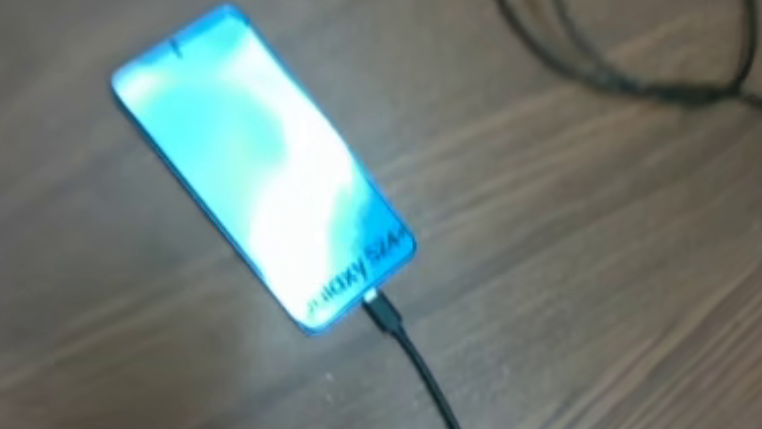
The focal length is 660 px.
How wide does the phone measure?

0.076 metres

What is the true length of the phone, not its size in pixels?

0.156 metres

